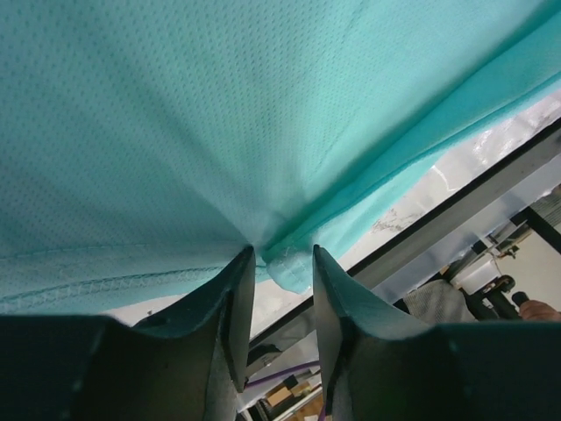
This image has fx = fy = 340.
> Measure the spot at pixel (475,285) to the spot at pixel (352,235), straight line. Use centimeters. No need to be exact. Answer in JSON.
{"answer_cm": 100}
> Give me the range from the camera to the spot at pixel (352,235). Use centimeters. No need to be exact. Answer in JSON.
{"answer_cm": 17}
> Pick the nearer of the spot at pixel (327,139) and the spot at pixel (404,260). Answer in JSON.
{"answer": "spot at pixel (327,139)"}
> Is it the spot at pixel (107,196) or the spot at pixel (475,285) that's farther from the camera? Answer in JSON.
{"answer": "spot at pixel (475,285)"}
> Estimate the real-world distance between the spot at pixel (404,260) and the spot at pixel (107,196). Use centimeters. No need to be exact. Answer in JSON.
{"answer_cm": 36}
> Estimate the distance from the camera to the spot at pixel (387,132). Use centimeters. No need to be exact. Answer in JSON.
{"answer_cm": 14}
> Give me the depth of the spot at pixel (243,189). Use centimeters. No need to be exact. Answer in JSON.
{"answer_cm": 11}
